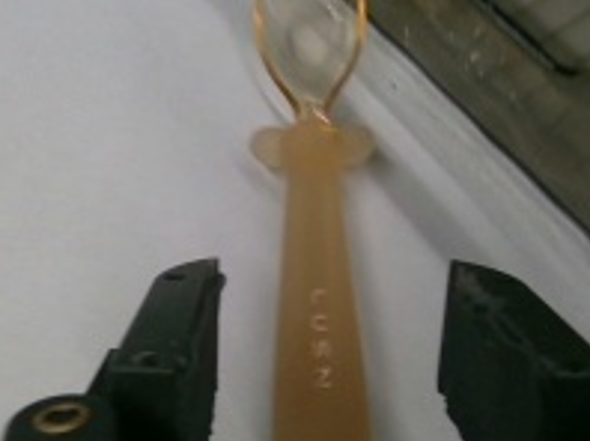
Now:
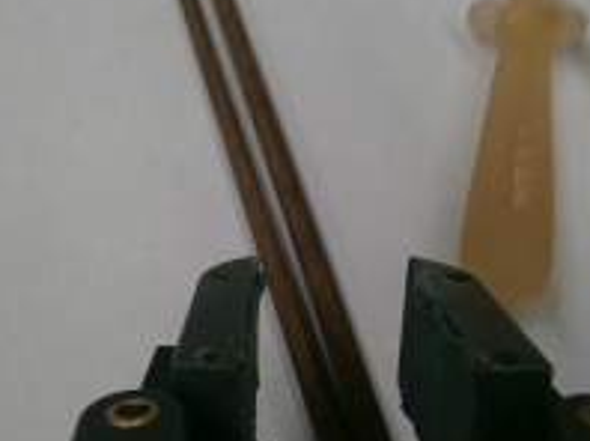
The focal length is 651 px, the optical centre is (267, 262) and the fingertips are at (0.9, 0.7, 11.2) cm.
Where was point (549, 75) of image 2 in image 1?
[341, 198]
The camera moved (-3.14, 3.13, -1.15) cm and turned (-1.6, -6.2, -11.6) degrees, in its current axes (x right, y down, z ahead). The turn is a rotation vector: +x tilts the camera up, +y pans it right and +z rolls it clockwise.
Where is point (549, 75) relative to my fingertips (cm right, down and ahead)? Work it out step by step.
In image 1: (341, 198)
Lens distortion: small
Without the rotation = (341, 198) rotated by (1.6, 6.2, 11.6) degrees = (427, 202)
Parallax in y = 202 - 75 = 127 px
Pixels from centre = 202 - 262 = -60 px
Depth = (focal length * move down - pixels from centre * move ahead) / parallax = (651 * 3.13 - (-60) * (-1.15)) / 127 = (2037.63 - 69) / 127 = 1968.63 / 127 = 15.5 cm
Right of the camera = (x - centre x) * depth / focal length = (549 - 267) * 15.5 / 651 = 6.7 cm
Down from the camera = (y - centre y) * depth / focal length = (75 - 262) * 15.5 / 651 = -4.5 cm
Offset = (right, down, depth) - fingertips = (6.7, -4.5, 15.5) - (0.9, 0.7, 11.2) = (5.8, -5.2, 4.3) cm
Would the fingertips close on that exact spot? no
